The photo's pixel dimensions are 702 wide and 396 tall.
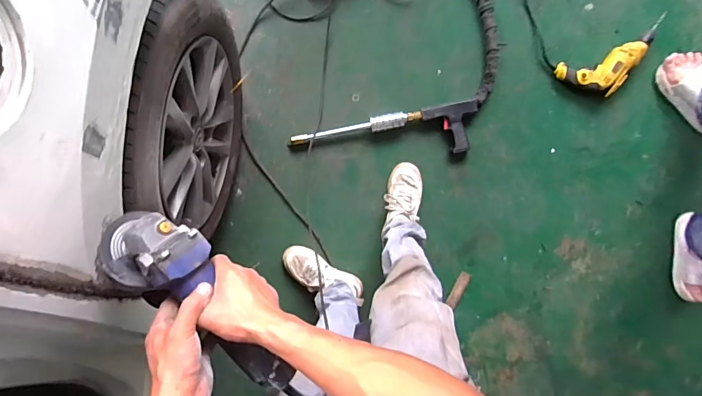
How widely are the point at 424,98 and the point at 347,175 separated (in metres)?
0.336

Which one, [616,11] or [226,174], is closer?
[226,174]

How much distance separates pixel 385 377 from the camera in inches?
15.05

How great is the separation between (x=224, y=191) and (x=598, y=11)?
129.3 cm

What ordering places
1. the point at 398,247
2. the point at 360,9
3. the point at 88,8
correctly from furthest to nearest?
the point at 360,9
the point at 398,247
the point at 88,8

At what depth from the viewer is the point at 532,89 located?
1.284m

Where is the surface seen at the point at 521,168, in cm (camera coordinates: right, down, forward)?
(53.6, -9.3, 128.2)

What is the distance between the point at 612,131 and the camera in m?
1.302

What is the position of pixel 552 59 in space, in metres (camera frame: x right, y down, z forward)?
(0.631, -0.435, 1.274)

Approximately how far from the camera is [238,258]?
1.263 m

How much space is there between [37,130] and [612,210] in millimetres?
1497

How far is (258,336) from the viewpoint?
1.435 feet

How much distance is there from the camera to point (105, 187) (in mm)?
496

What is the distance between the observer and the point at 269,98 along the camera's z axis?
1213 millimetres

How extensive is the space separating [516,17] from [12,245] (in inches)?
53.82

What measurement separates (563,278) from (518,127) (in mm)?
524

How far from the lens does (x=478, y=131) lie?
1.266 m

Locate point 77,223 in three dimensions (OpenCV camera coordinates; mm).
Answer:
(-318, 29, 455)

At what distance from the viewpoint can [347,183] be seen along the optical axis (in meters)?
1.274

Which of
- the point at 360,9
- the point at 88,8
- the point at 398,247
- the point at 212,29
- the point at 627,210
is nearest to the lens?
the point at 88,8

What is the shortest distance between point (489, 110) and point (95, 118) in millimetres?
1101

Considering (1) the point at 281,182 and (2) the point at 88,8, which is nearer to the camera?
(2) the point at 88,8
